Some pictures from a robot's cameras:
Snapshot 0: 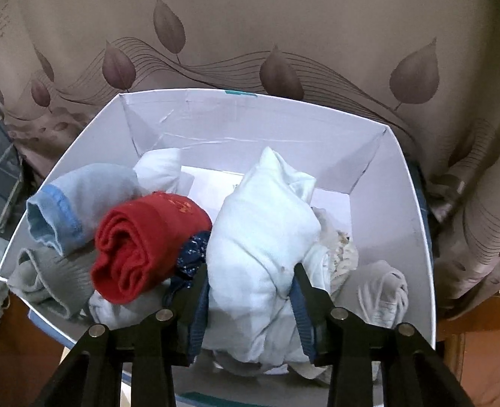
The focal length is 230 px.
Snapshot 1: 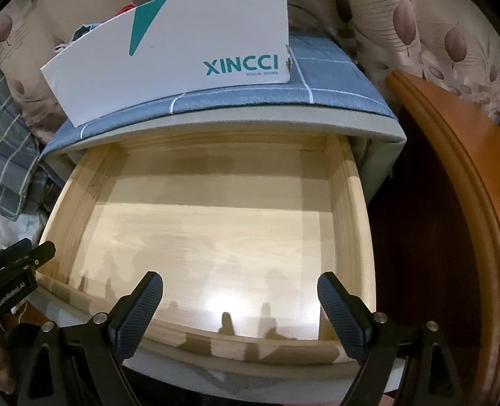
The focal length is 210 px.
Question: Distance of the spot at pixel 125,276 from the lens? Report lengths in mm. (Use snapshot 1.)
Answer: 229 mm

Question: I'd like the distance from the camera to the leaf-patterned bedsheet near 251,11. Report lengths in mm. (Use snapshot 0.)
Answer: 169 mm

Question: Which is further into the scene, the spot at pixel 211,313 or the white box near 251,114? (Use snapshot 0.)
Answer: the white box near 251,114

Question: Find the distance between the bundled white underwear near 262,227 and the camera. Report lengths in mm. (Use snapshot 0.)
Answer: 101 mm

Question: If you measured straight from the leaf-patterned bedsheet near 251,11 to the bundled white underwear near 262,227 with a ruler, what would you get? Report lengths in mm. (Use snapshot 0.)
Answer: 208 mm

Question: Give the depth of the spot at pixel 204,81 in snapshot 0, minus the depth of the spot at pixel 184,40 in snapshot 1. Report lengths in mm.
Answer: 146 mm

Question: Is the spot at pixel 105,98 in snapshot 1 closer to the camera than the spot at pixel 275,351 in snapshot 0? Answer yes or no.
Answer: no

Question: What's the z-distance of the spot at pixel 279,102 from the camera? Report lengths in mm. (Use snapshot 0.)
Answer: 196 mm

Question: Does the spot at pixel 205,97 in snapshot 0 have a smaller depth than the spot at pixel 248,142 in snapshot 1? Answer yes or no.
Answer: yes

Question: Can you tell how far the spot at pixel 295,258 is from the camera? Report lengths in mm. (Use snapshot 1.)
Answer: 233 mm

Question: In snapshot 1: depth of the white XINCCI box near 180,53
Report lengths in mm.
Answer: 151 mm

